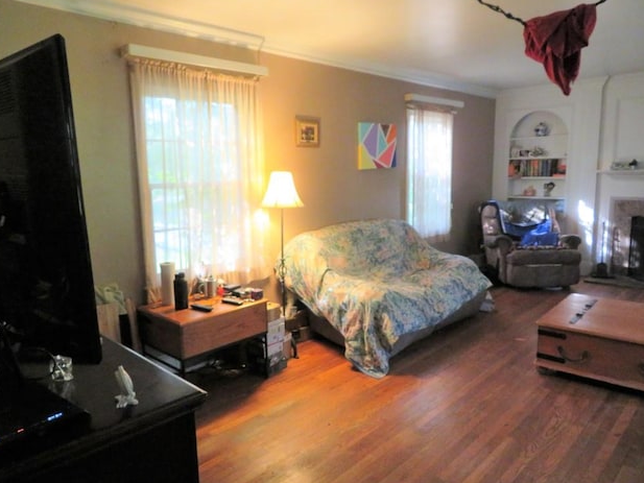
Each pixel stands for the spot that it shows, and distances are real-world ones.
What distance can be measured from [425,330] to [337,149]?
1.79 m

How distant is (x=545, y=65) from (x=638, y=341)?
1.66 metres

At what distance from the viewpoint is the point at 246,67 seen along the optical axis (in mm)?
3396

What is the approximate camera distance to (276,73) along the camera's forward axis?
3699 mm

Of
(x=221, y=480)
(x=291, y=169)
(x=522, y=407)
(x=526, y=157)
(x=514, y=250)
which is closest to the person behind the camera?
(x=221, y=480)

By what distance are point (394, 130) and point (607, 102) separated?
280 cm

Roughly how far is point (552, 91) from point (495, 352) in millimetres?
3932

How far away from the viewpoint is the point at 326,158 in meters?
4.17

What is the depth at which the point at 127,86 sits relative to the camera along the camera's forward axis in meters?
2.89

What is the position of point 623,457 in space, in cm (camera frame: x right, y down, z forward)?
(142, 102, 220)

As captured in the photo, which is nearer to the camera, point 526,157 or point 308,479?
point 308,479

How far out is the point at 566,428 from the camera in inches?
97.2

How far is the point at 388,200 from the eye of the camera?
15.9 ft

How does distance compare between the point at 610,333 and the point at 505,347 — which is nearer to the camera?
the point at 610,333

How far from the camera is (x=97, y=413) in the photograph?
2.92ft

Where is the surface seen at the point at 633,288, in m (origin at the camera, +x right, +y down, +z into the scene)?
(3.47, 0.52, 5.20)

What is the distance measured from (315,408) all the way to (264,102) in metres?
2.30

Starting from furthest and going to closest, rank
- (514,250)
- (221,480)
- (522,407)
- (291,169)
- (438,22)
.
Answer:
1. (514,250)
2. (291,169)
3. (438,22)
4. (522,407)
5. (221,480)

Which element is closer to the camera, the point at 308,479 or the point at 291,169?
the point at 308,479

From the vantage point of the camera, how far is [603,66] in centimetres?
485

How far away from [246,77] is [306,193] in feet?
3.56

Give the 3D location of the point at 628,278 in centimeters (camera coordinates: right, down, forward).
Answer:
(367, 44, 556)

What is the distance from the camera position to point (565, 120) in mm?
5879
